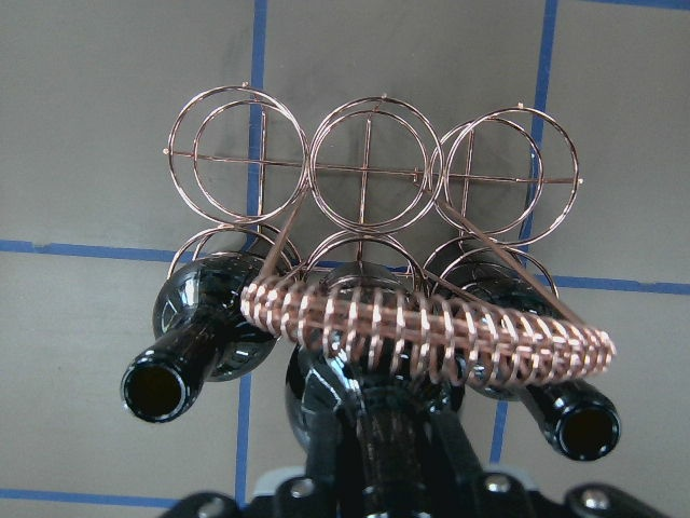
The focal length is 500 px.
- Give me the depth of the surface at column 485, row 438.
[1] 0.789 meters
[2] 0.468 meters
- 2
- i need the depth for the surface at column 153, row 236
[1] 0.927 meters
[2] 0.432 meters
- 2
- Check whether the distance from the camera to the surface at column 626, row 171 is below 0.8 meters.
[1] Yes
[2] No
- 1
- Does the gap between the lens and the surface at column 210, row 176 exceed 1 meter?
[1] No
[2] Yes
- 1
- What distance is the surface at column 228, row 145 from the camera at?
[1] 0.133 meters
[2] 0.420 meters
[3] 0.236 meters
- 2
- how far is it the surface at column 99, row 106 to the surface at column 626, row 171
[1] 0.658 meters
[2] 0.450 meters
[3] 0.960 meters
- 2
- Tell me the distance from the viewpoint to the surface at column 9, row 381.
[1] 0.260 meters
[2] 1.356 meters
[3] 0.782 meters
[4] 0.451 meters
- 4
